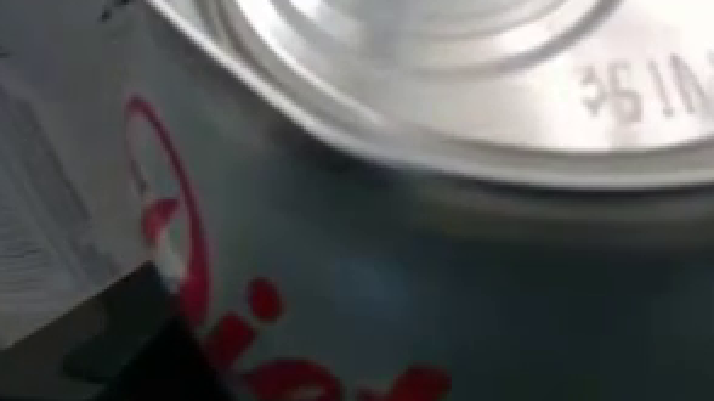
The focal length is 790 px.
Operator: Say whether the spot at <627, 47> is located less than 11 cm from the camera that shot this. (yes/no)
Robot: Yes
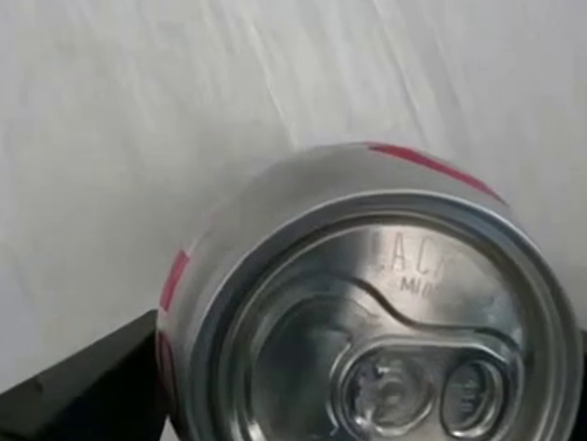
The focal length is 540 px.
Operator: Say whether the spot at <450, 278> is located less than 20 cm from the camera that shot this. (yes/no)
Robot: Yes
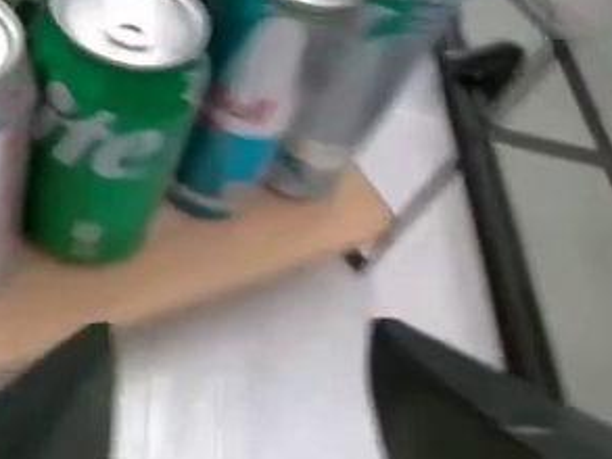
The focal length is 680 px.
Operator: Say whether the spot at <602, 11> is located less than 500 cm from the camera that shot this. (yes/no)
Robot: Yes
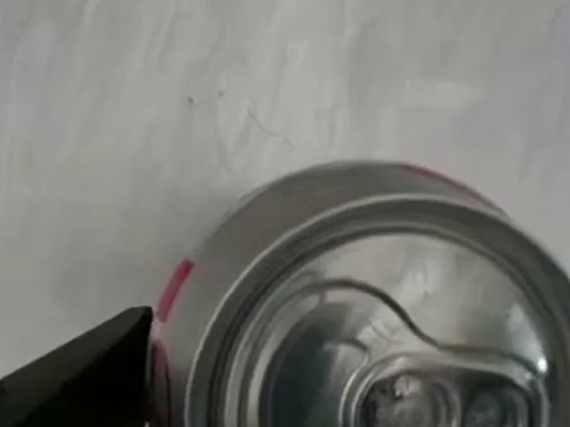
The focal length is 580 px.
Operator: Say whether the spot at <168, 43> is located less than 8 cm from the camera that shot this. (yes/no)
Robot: No
